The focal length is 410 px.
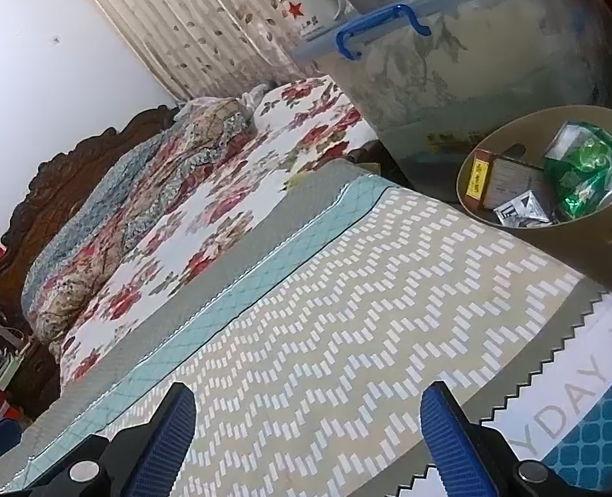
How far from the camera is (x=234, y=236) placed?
0.901 m

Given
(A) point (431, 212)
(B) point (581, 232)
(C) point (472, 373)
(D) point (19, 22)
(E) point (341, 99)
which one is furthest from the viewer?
(D) point (19, 22)

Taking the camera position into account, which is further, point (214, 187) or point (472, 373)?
point (214, 187)

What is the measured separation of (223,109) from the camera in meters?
1.676

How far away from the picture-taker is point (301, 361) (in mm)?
336

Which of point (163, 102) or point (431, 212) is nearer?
point (431, 212)

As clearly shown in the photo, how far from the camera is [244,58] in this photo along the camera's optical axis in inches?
70.93

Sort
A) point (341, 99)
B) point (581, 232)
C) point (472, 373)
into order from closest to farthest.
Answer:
point (472, 373), point (581, 232), point (341, 99)

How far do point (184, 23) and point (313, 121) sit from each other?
1.171 meters

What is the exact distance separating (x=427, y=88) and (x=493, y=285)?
0.403 metres

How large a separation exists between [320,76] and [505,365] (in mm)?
1661

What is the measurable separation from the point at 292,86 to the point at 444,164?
47.28 inches

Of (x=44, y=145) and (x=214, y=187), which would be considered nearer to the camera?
(x=214, y=187)

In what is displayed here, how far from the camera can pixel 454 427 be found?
0.295ft

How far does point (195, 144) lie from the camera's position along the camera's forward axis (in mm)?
1728

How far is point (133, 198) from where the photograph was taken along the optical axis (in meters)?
1.935

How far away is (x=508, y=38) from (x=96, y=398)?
760 millimetres

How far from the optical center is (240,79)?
194.4cm

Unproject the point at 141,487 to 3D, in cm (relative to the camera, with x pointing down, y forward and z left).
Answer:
(5.1, 7.2, 3.6)

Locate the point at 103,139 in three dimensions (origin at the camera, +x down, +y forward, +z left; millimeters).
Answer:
(-710, 2293, 1262)

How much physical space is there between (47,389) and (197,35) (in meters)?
1.970

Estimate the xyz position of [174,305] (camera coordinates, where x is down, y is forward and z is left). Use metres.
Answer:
(0.087, 0.624, 0.209)

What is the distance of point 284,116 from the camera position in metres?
1.557
